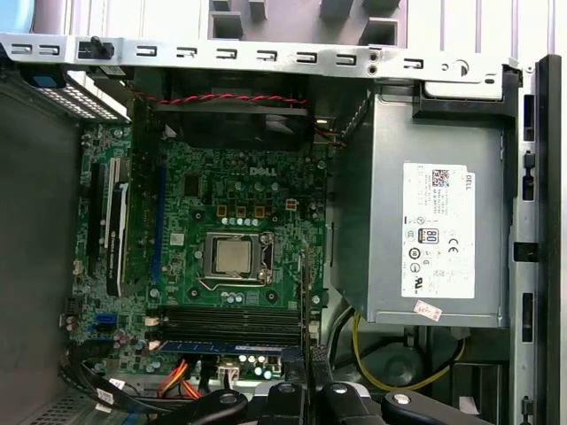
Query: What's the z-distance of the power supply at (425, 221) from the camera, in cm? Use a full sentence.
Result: From where the picture was taken, the power supply at (425, 221) is about 20.4 centimeters away.
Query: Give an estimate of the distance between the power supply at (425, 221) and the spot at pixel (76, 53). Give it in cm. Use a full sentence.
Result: In the real scene, the power supply at (425, 221) and the spot at pixel (76, 53) are separated by 21.7 centimeters, point to point.
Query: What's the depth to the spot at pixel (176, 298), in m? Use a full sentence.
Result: The range from the camera to the spot at pixel (176, 298) is 0.339 meters.
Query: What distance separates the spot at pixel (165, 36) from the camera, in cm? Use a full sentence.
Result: Measured from the camera, the spot at pixel (165, 36) is 36.6 centimeters away.
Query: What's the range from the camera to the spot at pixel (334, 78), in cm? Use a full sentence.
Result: Along the camera's viewing axis, the spot at pixel (334, 78) is 19.7 centimeters out.
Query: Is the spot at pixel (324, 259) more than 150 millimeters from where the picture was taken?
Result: Yes.
